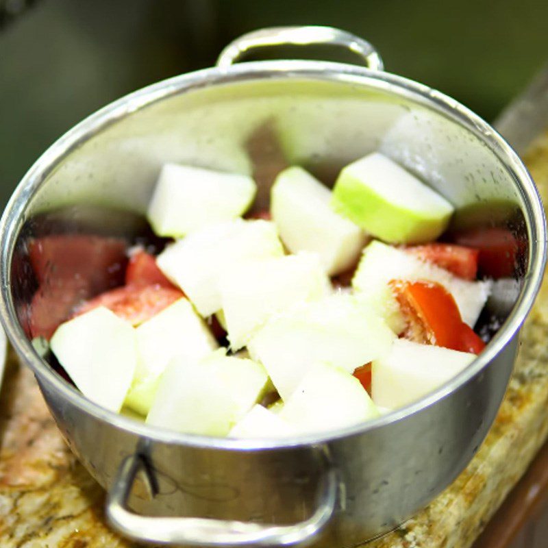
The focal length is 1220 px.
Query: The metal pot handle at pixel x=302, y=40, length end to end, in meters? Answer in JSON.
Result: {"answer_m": 0.068}
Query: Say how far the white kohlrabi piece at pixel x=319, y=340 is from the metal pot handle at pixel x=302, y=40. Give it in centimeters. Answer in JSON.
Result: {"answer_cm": 14.8}
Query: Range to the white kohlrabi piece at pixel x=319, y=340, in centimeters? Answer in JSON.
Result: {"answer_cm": 50.4}
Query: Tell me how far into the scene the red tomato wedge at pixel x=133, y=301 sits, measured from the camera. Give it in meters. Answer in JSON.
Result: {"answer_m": 0.572}
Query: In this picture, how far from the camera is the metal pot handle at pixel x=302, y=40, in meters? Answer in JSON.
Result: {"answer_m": 0.565}
